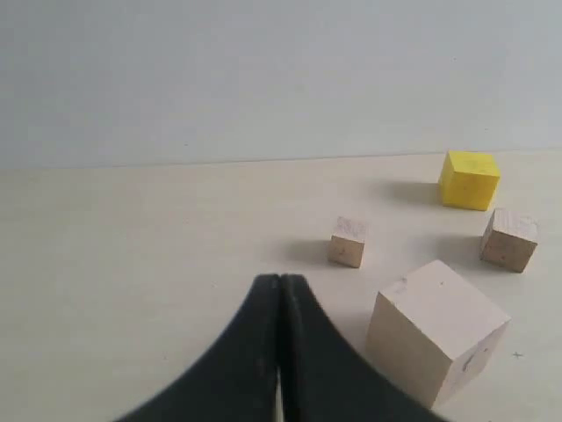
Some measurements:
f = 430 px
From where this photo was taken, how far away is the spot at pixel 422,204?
62.5 cm
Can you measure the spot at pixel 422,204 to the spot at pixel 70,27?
52.6 cm
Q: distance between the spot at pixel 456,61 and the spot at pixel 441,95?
5.5 cm
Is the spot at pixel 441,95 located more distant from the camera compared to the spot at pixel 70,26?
yep
